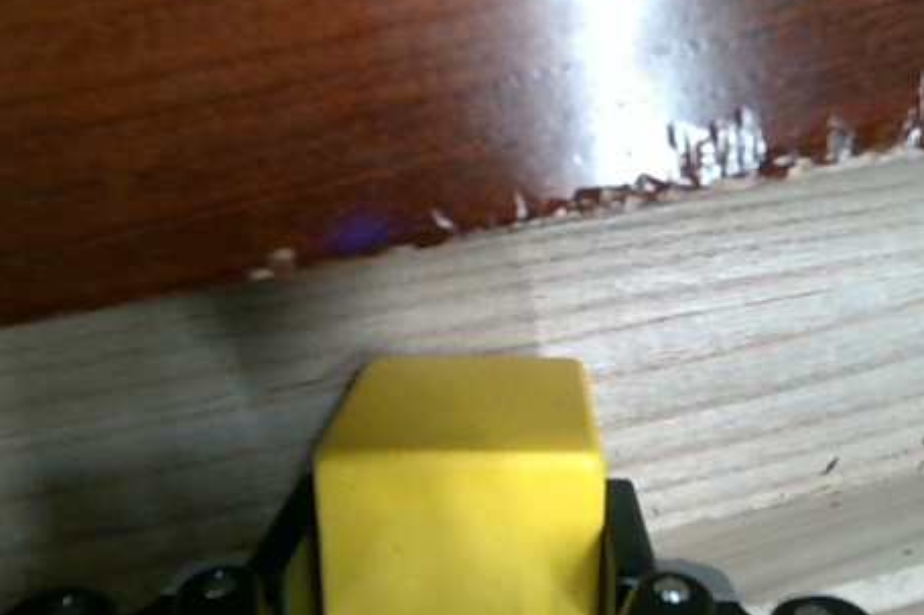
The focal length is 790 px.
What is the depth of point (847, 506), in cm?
20.2
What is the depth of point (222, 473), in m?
0.187
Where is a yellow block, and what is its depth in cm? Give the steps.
Pixel: (457, 465)
Edges: (319, 531), (602, 531)
Apparent size = 602 - 319 = 283 px
True size: about 4.8 cm
Depth = focal length * true size / apparent size = 790 * 4.8 / 283 = 13.4 cm
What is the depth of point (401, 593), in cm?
13.6
